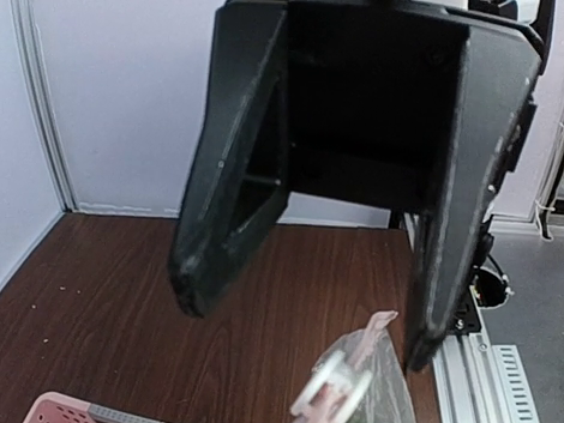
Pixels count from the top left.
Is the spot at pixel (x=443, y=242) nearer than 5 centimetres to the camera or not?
no
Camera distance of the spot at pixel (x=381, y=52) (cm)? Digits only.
10.4
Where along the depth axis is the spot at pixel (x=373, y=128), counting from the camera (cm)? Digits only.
12.2
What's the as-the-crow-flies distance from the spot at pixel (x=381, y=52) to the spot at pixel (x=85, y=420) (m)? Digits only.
0.415
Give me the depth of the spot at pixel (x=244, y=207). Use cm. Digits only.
10.4
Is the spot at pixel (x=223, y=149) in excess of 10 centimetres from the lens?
no
